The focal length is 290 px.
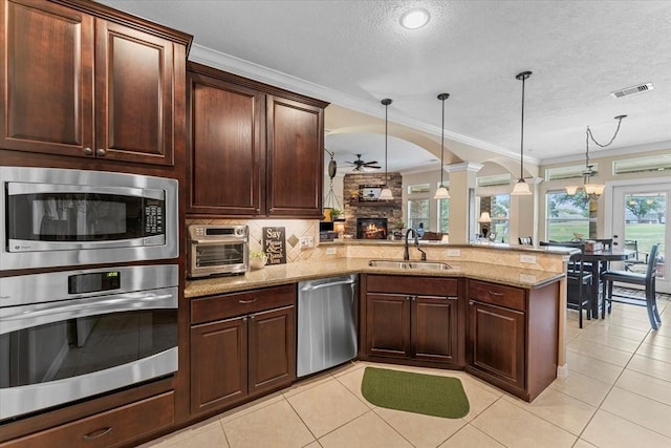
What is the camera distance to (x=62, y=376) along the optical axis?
1510mm

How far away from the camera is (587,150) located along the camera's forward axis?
5633 millimetres

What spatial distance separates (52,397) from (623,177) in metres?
8.62

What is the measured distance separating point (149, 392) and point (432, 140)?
451 cm

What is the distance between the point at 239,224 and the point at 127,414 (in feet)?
5.12

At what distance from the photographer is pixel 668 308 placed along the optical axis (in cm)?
462

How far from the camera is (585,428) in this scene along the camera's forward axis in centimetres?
195

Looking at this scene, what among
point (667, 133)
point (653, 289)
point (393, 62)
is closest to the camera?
point (393, 62)

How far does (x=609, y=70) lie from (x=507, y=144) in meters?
2.81

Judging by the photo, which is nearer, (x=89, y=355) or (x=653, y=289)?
(x=89, y=355)

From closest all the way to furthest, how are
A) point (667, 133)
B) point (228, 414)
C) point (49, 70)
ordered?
point (49, 70)
point (228, 414)
point (667, 133)

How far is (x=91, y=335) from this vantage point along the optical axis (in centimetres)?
157

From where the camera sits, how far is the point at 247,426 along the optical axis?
1968 mm

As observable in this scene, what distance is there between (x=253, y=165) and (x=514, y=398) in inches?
110

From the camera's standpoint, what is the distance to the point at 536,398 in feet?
7.47

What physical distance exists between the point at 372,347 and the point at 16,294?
247 centimetres

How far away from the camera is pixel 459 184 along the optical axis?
539 cm

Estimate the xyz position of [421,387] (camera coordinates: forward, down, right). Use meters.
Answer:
(2.38, 1.33, 0.70)

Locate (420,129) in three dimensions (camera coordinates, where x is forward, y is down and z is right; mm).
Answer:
(4293, -1383, 1252)

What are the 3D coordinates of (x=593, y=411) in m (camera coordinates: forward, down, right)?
(2.13, 1.36, 1.88)

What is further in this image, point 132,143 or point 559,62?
point 559,62

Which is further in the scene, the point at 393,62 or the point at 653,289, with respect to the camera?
the point at 653,289

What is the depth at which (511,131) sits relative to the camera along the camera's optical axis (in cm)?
475
